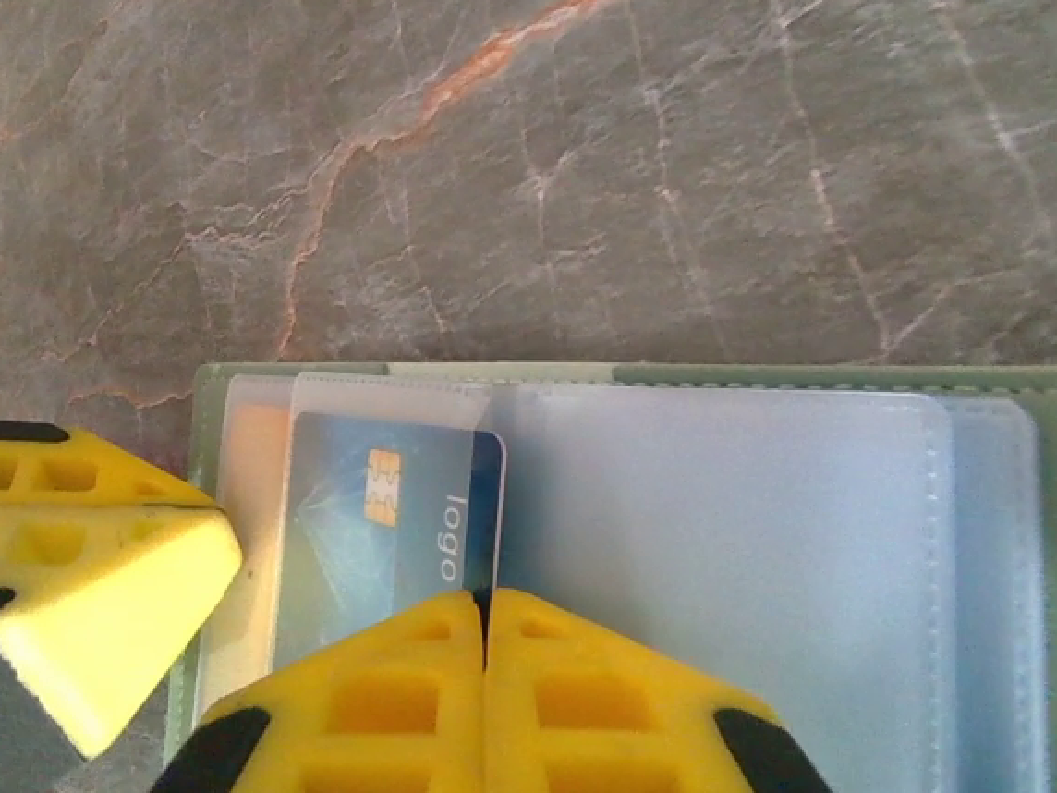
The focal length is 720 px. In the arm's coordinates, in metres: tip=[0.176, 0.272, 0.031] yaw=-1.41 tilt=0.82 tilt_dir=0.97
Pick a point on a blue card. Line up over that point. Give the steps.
Blue card: pixel (387, 542)
Spot straight below the gripper: (563, 602)
Error right in the image ≈ -0.024 m
Error up in the image ≈ 0.007 m
Image right, in the arm's axes = (cos(yaw), sin(yaw)) = (cos(-1.41), sin(-1.41)) = (0.160, -0.987)
Image up, in the arm's axes = (-sin(yaw), cos(yaw)) = (0.987, 0.160)
Move = error right × image right + error up × image up = -0.024 × (0.160, -0.987) + 0.007 × (0.987, 0.160) = (0.003, 0.025) m
New position = tip + move = (0.176, 0.272) + (0.003, 0.025) = (0.179, 0.297) m
Distance to move = √(0.003² + 0.025²) = 0.025 m
Lined up before the move (within 0.02 m)? 0.025 ≥ 0.02, so no
